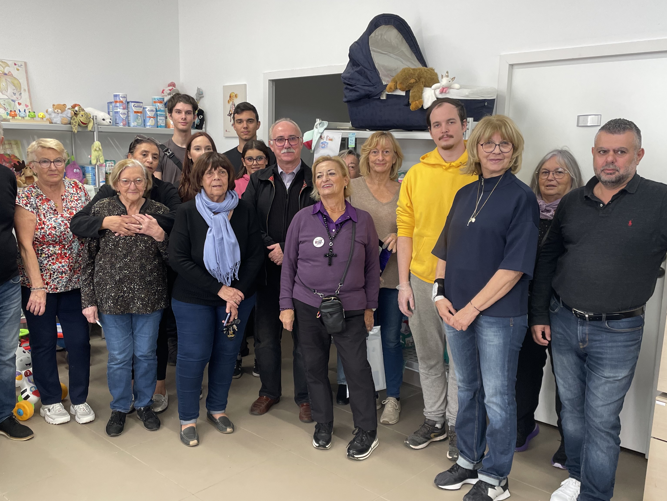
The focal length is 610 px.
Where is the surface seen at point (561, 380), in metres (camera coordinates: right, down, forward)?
(0.96, 0.55, 2.64)

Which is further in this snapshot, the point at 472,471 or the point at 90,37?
the point at 90,37

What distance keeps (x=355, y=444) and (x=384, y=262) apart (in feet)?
3.11

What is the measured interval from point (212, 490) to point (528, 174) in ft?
7.93

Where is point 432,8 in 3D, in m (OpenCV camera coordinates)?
(0.62, -1.52, 3.90)

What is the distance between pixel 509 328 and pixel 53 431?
7.93 ft

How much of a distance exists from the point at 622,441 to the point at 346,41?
3.10 m

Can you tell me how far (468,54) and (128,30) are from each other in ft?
10.5

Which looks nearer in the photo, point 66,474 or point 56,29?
point 66,474

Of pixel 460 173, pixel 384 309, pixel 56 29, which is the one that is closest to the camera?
pixel 460 173

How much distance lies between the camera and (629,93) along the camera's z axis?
10.5 feet

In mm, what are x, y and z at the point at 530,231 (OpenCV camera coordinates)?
(766, -73, 2433)

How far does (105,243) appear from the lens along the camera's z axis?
2.98 metres

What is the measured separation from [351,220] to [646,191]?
4.12 ft

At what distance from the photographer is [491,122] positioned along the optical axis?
8.21ft

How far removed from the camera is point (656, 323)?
3176mm

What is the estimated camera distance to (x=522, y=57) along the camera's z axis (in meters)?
3.50

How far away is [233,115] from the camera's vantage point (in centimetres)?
421

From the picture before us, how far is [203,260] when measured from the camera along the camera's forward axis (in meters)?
2.95

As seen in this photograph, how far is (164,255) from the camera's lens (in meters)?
3.10

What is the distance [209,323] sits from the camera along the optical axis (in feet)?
9.99

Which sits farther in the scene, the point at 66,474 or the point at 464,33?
the point at 464,33

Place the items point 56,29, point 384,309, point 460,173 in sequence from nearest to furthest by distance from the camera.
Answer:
point 460,173, point 384,309, point 56,29
